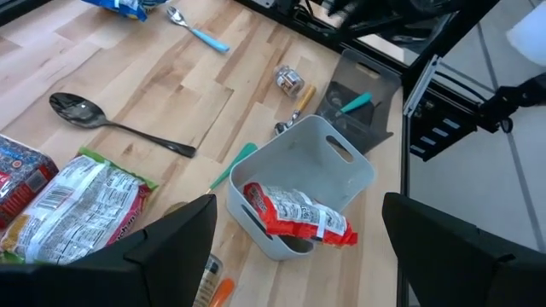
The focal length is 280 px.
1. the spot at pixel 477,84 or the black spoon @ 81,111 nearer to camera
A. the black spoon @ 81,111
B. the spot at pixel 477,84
A. the black spoon @ 81,111
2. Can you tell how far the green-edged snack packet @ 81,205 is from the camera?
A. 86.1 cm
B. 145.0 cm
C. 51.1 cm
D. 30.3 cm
D. 30.3 cm
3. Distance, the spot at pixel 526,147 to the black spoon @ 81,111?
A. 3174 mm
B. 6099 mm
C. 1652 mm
A. 3174 mm
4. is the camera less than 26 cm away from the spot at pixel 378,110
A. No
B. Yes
A. No
